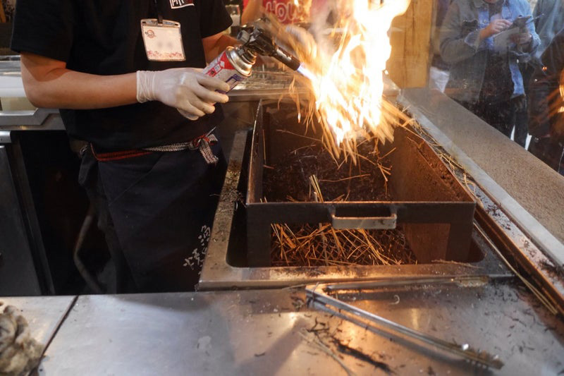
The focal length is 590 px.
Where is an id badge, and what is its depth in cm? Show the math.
Position in the image: (162, 40)
Edge pixels: (144, 19), (180, 61)
Apparent size = √((180 − 144)² + (61 − 19)²) = 55 px
Actual size ≈ 11.7 cm
Depth = focal length × actual size ÷ apparent size = 590 × 11.7 ÷ 55 = 125.5 cm
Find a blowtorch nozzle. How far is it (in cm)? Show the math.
Position in the image: (266, 46)
Edge pixels: (241, 30), (299, 65)
Apparent size = √((299 − 241)² + (65 − 30)²) = 68 px
Actual size ≈ 12.0 cm
Depth = focal length × actual size ÷ apparent size = 590 × 12.0 ÷ 68 = 104.1 cm
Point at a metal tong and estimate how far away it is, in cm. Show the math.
Position in the image: (373, 319)
Edge pixels: (307, 287), (503, 363)
Apparent size = √((503 − 307)² + (363 − 287)²) = 210 px
Actual size ≈ 31.0 cm
Depth = focal length × actual size ÷ apparent size = 590 × 31.0 ÷ 210 = 87.1 cm
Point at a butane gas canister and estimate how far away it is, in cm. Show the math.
Position in the image: (229, 68)
Edge pixels: (180, 113), (249, 51)
Apparent size = √((249 − 180)² + (113 − 51)²) = 93 px
Actual size ≈ 16.6 cm
Depth = focal length × actual size ÷ apparent size = 590 × 16.6 ÷ 93 = 105.3 cm
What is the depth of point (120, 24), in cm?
119.5
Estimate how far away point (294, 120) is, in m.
1.617
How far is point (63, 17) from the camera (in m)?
1.106
